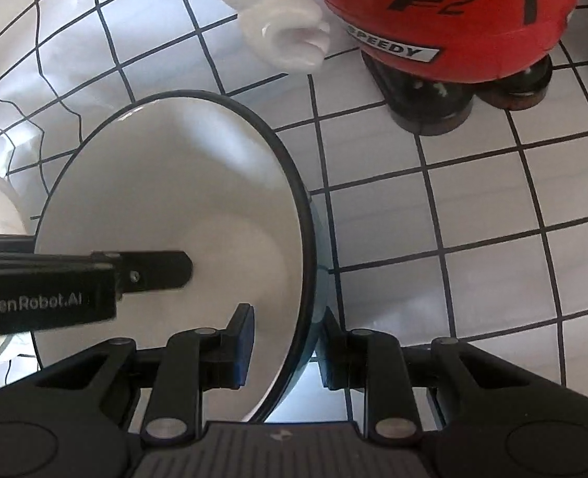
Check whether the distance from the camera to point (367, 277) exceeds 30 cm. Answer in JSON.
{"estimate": false}
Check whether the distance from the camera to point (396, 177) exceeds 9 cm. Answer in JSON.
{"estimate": true}
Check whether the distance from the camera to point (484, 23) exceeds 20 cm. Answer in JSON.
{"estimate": false}
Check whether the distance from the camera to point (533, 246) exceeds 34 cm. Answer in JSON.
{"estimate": false}
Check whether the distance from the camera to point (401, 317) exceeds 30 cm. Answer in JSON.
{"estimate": false}
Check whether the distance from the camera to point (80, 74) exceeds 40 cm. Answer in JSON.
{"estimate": false}
